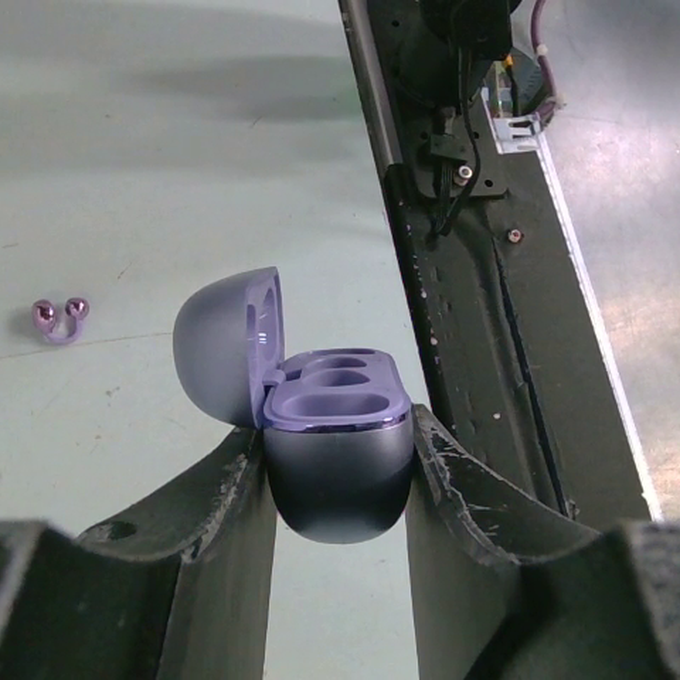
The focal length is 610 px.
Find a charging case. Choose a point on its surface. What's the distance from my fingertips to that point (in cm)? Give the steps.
Where the fingertips would meet: at (346, 419), depth ≈ 14.9 cm
Charging case: at (325, 400), depth ≈ 10.9 cm
Ahead = object depth - fingertip depth = 10.9 - 14.9 = -4.0 cm
Right of the fingertips ≈ -0.3 cm
Down from the fingertips ≈ -0.8 cm
Distance = √(ahead² + right² + down²) = √((-4.0)² + (-0.3)² + (-0.8)²) = 4.1 cm
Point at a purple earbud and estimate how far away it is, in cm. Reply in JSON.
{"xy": [46, 322], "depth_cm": 33.1}
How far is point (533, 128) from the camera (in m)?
0.463
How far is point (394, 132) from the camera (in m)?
0.433
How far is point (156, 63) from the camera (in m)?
0.412
